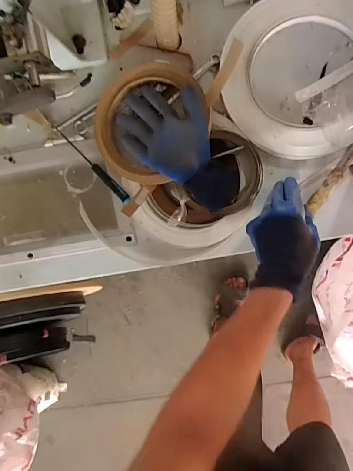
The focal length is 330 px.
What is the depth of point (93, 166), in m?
0.533
